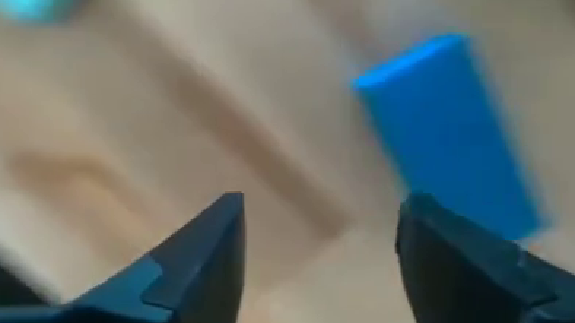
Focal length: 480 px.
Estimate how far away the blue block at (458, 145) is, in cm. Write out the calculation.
Physical size ≈ 3.0 cm
Edge pixels: (399, 170), (501, 128)
Size in pixels = √((501 − 399)² + (170 − 128)²) = 110 px
Distance from the camera = focal length × physical size / size in pixels = 480 × 3.0 / 110 = 13.1 cm
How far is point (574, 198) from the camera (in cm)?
14.8
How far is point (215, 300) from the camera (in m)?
0.077
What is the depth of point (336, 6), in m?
0.137
